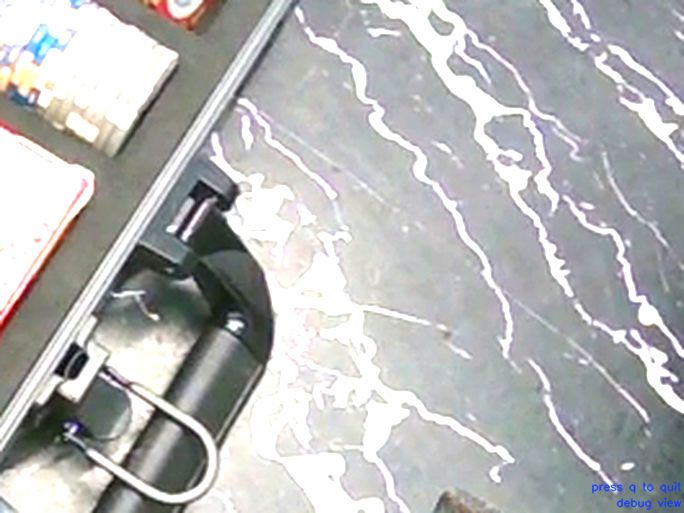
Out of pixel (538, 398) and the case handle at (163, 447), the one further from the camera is pixel (538, 398).
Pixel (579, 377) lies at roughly 0.42 m from the camera.
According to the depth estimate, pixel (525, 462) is 0.40 m from the camera.
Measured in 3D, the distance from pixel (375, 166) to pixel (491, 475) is 0.12 m.
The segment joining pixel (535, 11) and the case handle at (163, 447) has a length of 0.24 m.
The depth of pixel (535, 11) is 0.47 m.
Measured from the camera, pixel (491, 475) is 0.39 m away.
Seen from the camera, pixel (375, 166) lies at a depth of 0.42 m.
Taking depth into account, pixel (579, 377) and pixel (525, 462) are 0.04 m apart.
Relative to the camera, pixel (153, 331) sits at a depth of 0.37 m.
